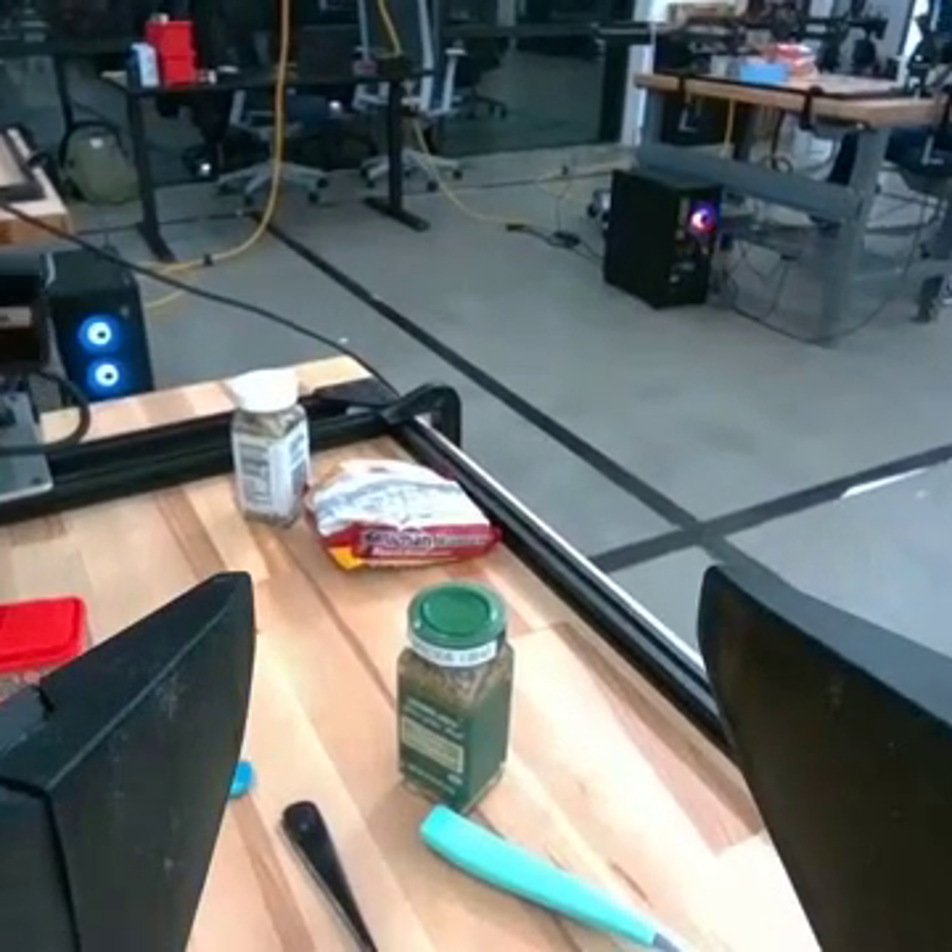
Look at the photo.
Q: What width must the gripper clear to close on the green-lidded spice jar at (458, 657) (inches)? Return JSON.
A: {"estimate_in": 2}
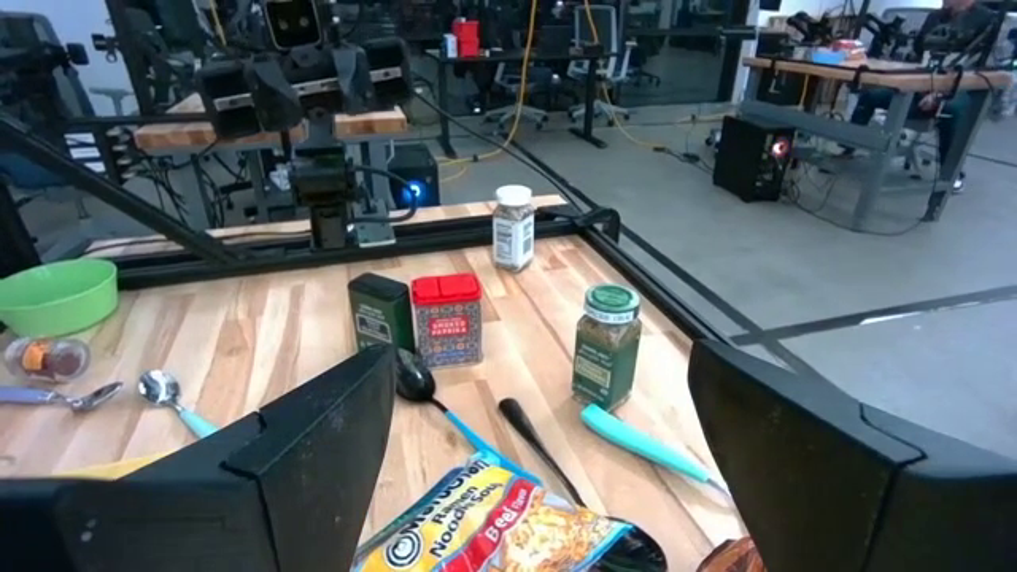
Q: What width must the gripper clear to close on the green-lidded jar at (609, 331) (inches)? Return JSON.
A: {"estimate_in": 2}
